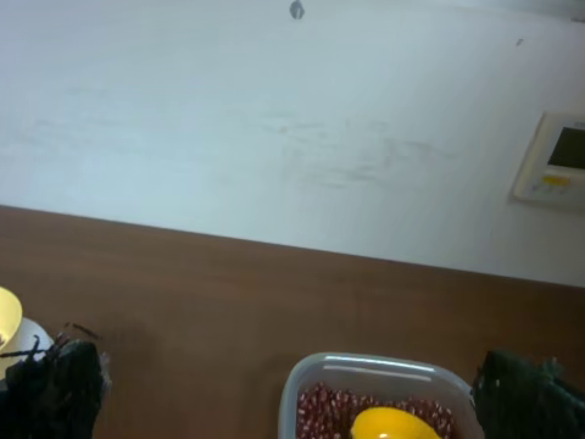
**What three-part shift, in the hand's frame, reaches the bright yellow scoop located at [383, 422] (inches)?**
3 to the right, 8 down, 6 forward

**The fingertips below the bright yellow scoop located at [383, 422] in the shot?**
no

